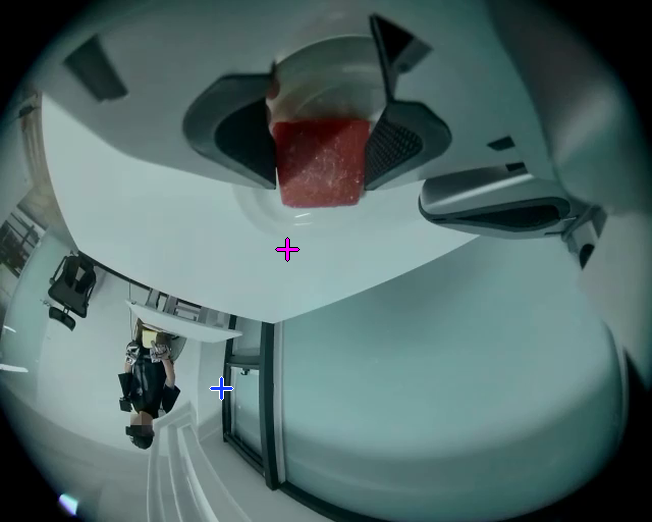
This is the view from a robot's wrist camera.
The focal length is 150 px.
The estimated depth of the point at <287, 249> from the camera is 20.9 cm.
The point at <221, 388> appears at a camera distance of 116.5 cm.
